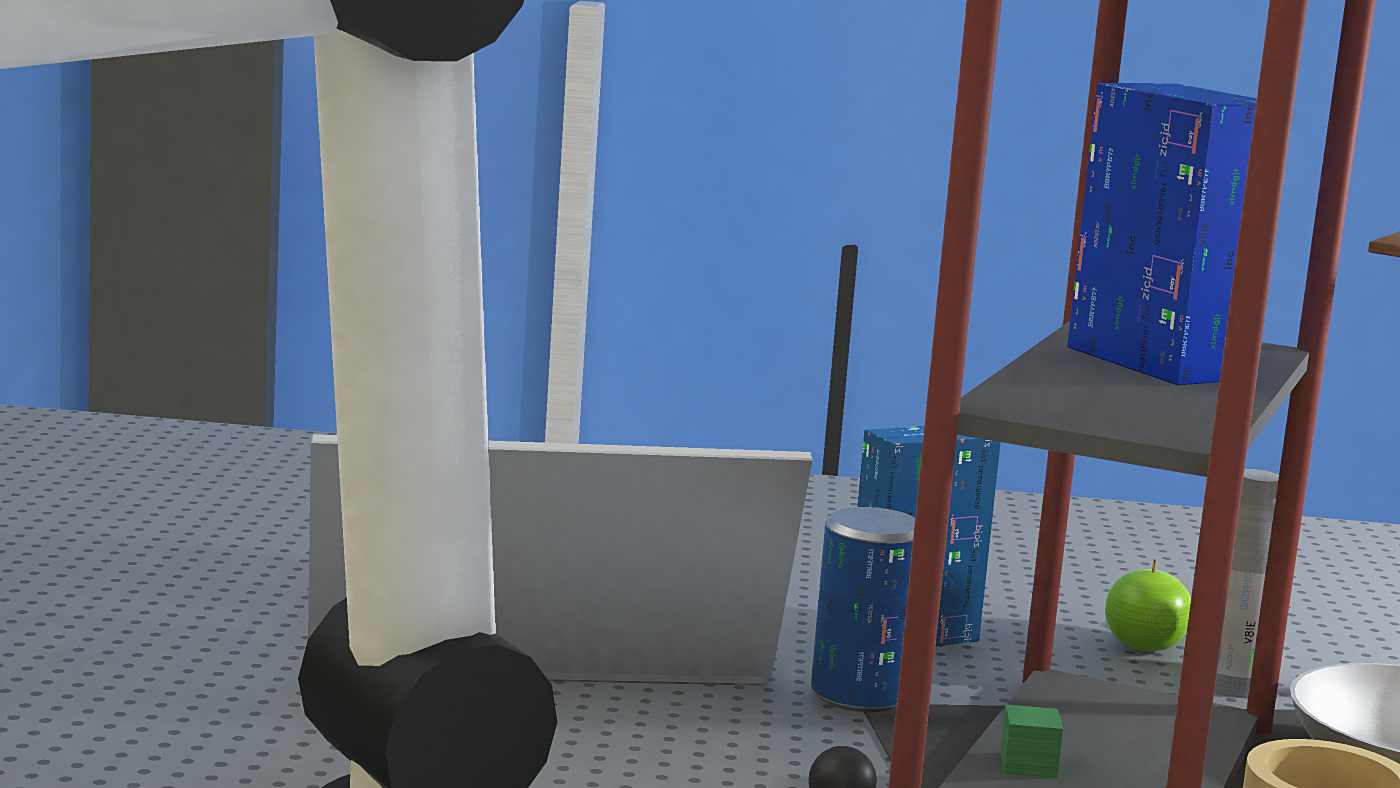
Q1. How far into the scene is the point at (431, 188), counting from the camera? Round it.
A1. 1.1 meters.

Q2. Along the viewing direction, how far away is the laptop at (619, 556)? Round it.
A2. 1.4 meters.

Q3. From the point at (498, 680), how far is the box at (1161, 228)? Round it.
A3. 0.5 meters.

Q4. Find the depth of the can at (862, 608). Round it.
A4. 1.4 meters.

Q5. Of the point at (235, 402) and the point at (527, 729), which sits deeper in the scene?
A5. The point at (235, 402).

